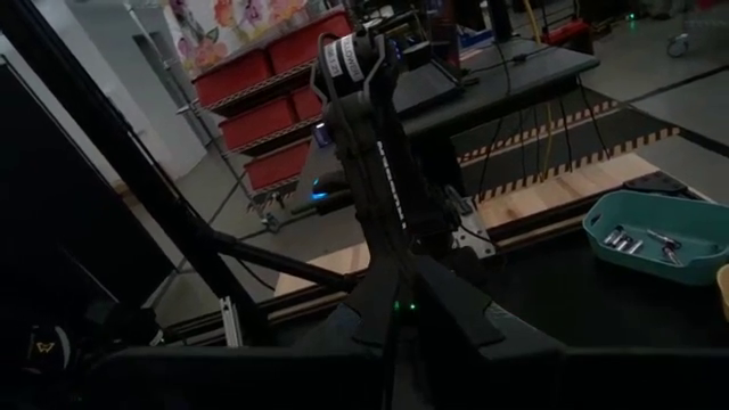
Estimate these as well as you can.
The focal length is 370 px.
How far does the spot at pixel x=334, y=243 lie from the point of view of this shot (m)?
2.383
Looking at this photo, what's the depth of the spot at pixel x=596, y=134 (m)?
2.344
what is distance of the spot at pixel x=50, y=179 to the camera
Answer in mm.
2248
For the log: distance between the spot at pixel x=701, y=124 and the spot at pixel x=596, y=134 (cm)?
50.1
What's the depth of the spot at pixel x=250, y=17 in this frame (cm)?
214.0
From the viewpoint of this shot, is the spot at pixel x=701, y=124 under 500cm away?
yes
